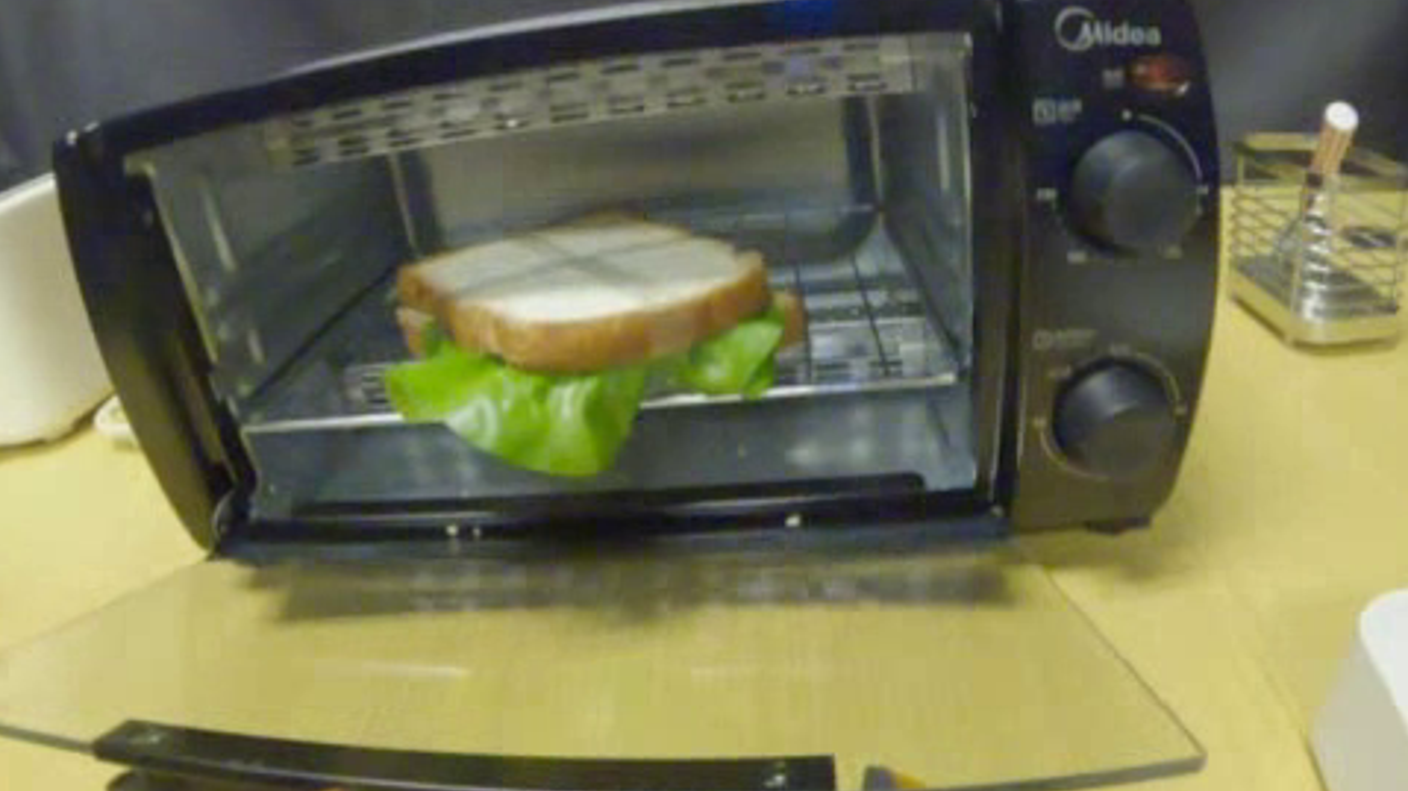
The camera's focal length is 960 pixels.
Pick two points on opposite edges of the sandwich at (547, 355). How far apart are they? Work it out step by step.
True size ≈ 12.9 cm
Opposite edges: (390, 388), (799, 304)
Size in the image = sqrt((799 - 390)^2 + (388 - 304)^2) = 418 px
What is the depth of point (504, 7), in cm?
67.4
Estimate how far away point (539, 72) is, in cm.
23.5
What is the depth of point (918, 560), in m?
0.305
